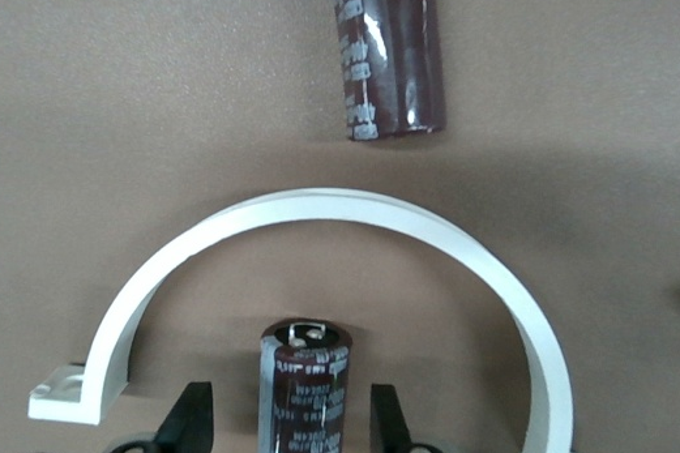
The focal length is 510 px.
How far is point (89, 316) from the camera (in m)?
0.187
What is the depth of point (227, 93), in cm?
16.7
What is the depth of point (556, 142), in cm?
16.4
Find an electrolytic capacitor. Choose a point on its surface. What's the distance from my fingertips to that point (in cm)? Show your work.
Where the fingertips would meet: pixel (289, 428), depth ≈ 16.4 cm
Electrolytic capacitor: pixel (306, 398), depth ≈ 15.9 cm
Forward = object depth - fingertip depth = 15.9 - 16.4 = -0.5 cm
Right of the fingertips ≈ 0.6 cm
Down from the fingertips ≈ -1.1 cm
Straight-line distance = √(forward² + right² + down²) = √((-0.5)² + 0.6² + (-1.1)²) = 1.3 cm
